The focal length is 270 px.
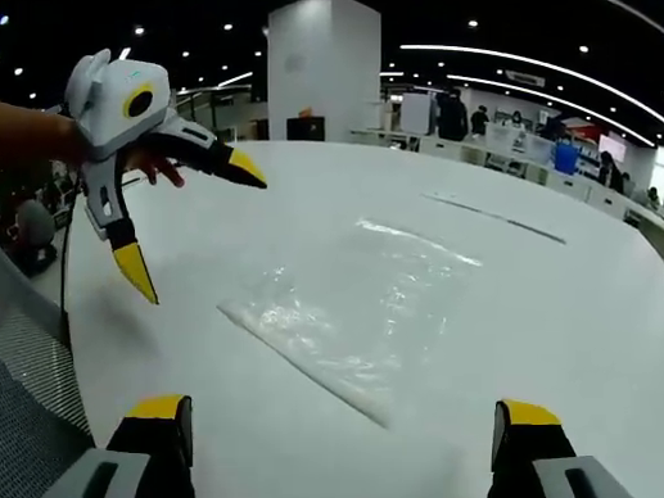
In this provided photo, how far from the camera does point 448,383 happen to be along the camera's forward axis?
0.488 ft

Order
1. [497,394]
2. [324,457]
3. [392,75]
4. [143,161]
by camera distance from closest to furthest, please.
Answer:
[324,457]
[497,394]
[143,161]
[392,75]

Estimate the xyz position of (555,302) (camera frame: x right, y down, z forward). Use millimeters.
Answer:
(236, 52, 211)

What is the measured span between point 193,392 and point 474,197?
56.2 centimetres

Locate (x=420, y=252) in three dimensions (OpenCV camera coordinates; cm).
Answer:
(10.0, 0.3, 29.5)

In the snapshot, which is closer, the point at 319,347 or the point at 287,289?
the point at 319,347

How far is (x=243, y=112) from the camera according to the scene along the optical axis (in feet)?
13.73

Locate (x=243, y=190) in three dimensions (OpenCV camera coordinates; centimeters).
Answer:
(-17.1, -11.4, 49.9)

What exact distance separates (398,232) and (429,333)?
0.17 m

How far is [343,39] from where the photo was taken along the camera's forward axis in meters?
1.93

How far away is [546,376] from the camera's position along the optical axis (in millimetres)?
138

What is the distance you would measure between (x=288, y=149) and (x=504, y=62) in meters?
5.00

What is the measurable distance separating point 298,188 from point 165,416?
1.536ft

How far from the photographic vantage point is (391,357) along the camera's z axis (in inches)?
6.71

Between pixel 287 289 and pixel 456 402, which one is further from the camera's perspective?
pixel 287 289

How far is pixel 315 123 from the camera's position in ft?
7.26

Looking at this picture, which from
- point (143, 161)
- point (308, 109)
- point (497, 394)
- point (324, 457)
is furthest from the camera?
point (308, 109)

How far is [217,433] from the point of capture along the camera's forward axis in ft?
0.39

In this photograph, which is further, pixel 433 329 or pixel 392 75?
pixel 392 75

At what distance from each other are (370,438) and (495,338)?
128 millimetres

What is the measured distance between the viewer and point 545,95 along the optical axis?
3.25 m

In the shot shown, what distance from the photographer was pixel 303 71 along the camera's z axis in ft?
6.82

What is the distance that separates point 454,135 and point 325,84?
1208mm
